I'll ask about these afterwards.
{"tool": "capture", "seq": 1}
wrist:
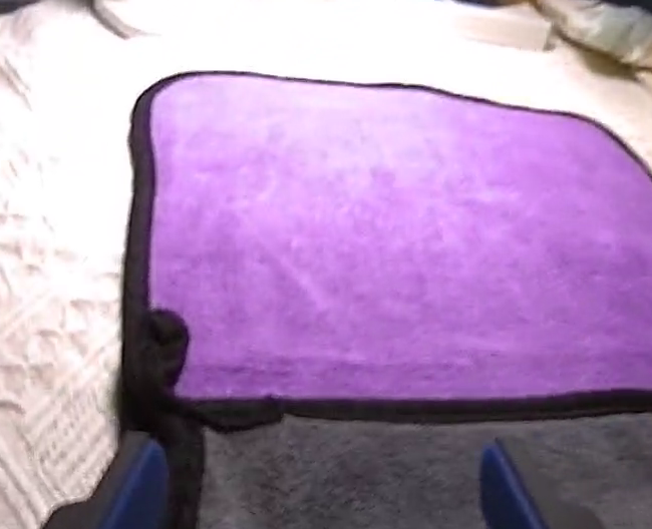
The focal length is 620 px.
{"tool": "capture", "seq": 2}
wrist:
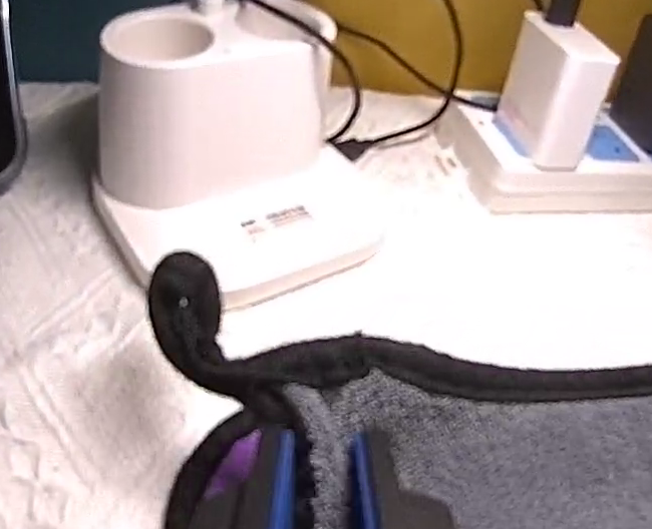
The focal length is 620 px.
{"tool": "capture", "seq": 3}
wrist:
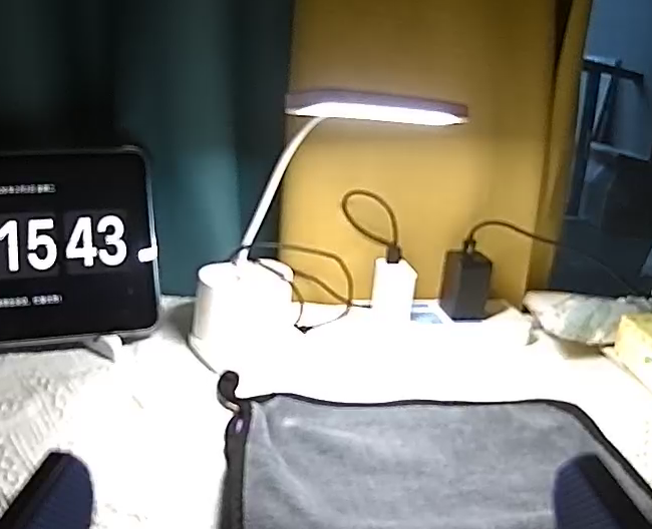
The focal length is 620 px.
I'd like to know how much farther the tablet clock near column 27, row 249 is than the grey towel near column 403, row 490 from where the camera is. 125 millimetres.
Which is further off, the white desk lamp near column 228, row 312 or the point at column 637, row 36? The point at column 637, row 36.
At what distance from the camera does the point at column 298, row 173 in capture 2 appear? 246 millimetres.
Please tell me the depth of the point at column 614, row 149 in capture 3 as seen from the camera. 2344 millimetres.
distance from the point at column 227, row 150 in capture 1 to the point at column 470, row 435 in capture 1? 161 millimetres.
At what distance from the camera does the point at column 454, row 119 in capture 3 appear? 465 millimetres.
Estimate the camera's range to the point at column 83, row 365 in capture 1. 175 millimetres.
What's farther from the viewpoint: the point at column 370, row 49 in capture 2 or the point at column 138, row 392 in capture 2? The point at column 370, row 49 in capture 2.
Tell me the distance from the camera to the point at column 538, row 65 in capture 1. 445 millimetres.
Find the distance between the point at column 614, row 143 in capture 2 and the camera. 286 millimetres.
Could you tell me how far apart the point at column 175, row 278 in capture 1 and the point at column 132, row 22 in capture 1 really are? 214 millimetres.
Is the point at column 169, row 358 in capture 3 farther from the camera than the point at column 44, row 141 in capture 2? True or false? True.
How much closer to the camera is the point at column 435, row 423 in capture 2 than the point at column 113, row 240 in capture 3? 391 millimetres.
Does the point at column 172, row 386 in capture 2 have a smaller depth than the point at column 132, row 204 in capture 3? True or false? True.
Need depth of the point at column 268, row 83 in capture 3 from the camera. 588 millimetres.
